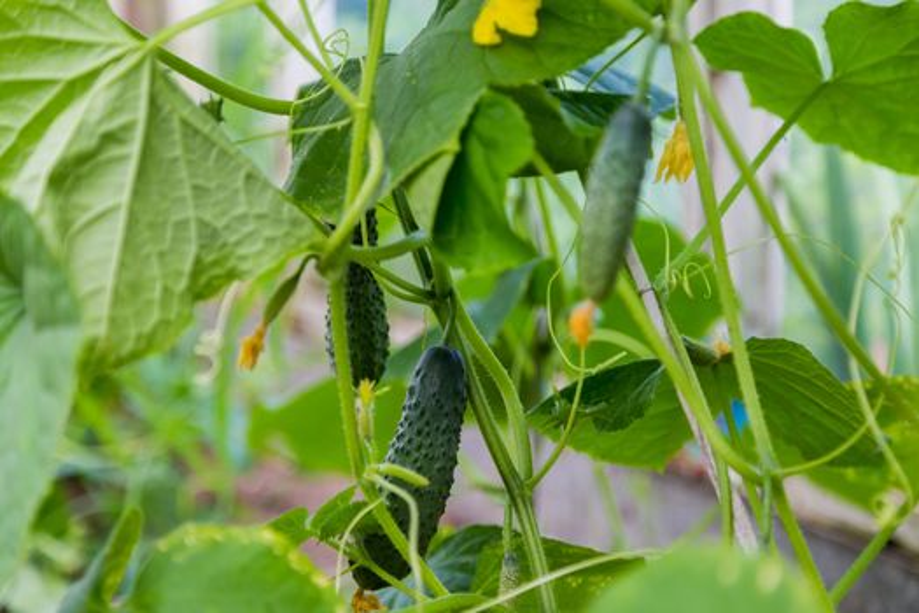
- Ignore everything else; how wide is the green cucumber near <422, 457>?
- 3.1 cm
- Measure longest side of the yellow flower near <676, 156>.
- 2.7 cm
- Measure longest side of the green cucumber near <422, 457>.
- 11.3 cm
